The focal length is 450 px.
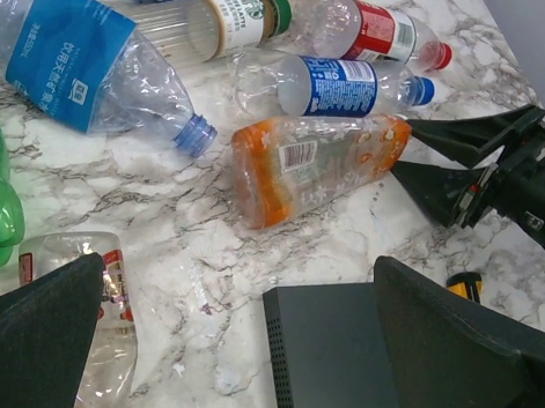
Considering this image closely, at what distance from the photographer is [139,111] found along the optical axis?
335 millimetres

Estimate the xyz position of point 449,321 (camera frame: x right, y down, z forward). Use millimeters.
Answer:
(36, 24, 93)

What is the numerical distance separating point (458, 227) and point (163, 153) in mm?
320

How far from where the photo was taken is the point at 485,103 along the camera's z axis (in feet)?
1.990

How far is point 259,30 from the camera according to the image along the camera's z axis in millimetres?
409

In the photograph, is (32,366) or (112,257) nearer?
(32,366)

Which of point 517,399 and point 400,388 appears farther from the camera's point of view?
point 400,388

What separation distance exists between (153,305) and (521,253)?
0.420 metres

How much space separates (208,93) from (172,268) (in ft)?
0.548

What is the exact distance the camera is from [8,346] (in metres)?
0.090

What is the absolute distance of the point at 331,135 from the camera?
0.380 metres

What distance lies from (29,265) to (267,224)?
177mm

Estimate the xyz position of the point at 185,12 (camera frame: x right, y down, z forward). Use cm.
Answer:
(-7.7, -16.9, 39.8)

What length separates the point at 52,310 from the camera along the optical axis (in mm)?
110

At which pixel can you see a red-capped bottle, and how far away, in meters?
(98, 365), 0.249 meters

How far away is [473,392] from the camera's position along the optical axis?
0.083 meters

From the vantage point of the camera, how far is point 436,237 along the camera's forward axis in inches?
18.45

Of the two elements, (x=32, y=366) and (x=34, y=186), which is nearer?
(x=32, y=366)
